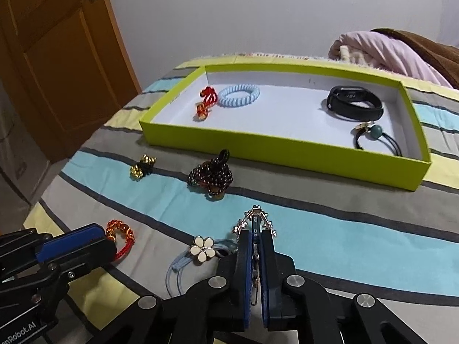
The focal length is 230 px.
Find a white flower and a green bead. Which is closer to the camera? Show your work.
White flower: at (202, 251), depth ≈ 13.6 cm
Green bead: at (375, 132), depth ≈ 19.1 cm
Compare the depths: 13.6 < 19.1
Closer: white flower
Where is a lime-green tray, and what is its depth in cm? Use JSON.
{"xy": [379, 168], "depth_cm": 15.1}
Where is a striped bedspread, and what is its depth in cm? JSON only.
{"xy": [436, 257], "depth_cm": 11.4}
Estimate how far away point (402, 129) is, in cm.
20.2
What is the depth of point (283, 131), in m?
0.22
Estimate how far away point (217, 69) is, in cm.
29.8
